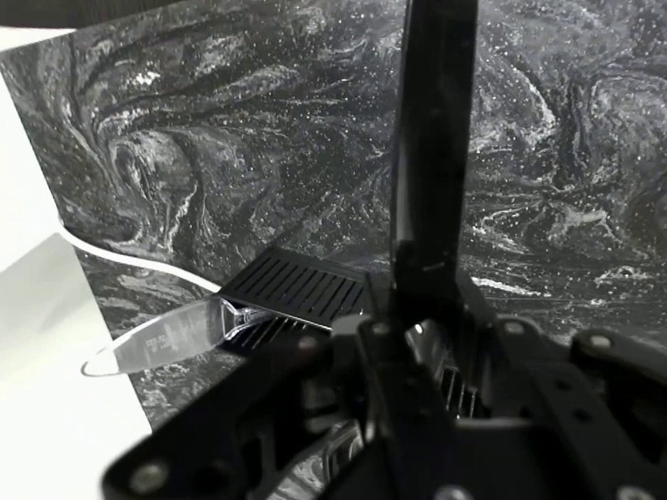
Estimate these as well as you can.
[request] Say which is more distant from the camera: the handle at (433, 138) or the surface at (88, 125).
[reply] The surface at (88, 125) is further away.
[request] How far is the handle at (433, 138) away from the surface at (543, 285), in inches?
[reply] Approximately 13.7 in.
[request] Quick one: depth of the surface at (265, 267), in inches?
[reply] Estimated at 19.4 in.
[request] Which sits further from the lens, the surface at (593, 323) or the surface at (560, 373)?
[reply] The surface at (593, 323) lies farther out.
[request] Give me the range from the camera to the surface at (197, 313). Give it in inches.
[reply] 17.1 in, roughly.
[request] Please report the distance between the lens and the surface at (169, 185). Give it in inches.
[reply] Its depth is about 21.4 in.
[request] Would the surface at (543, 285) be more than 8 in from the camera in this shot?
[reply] Yep
